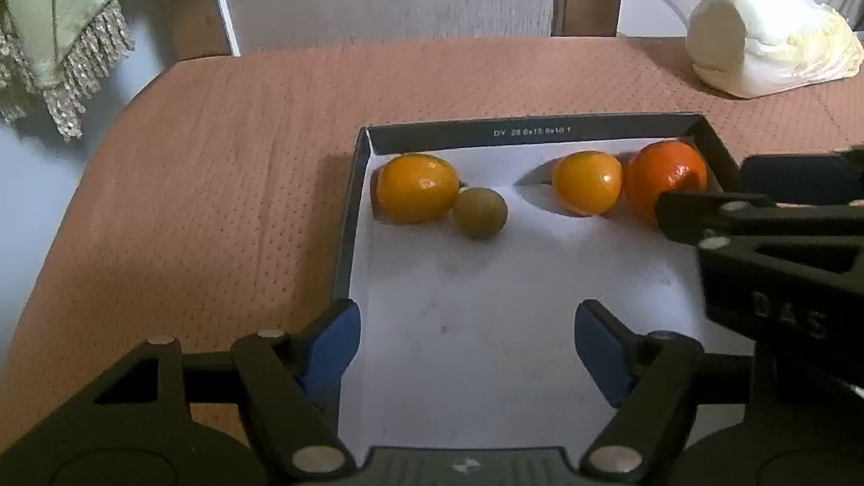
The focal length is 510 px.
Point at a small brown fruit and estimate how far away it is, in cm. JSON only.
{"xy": [480, 212], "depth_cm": 22.3}
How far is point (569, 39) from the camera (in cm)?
37.5
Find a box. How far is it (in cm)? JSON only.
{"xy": [715, 146], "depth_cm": 22.4}
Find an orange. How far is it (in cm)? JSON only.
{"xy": [416, 188], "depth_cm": 22.3}
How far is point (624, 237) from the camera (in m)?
0.229
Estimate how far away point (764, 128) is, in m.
0.296
